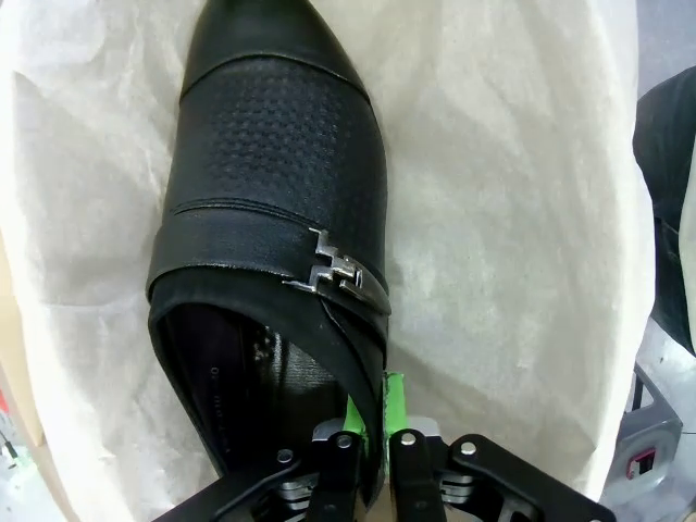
Measured from the camera, the spot at (488,450) is 10.3cm away.
A straight line from the spot at (488,450) to the spot at (246,284) would be 8.7cm long.
The direct distance between the spot at (212,327) and the spot at (255,222) works out to 4.5cm.
The spot at (212,327) and the spot at (246,284) differ in depth, and the closer of them is the spot at (246,284).
Relative to the camera, the spot at (377,353) sits at a depth of 13.0cm.
